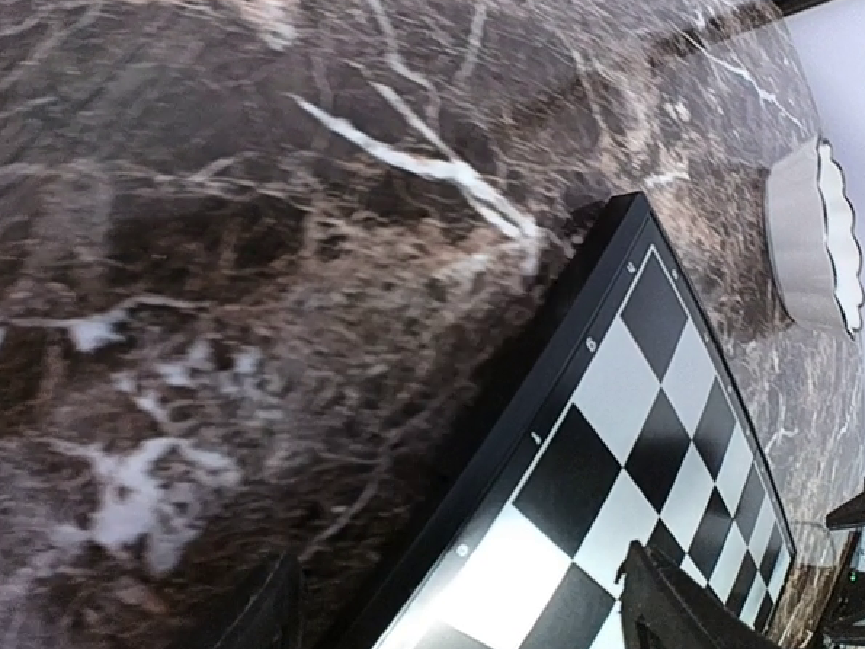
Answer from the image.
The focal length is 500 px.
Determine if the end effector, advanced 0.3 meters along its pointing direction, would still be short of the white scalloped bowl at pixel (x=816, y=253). no
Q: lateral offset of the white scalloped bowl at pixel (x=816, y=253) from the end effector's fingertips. 8.2 inches to the right
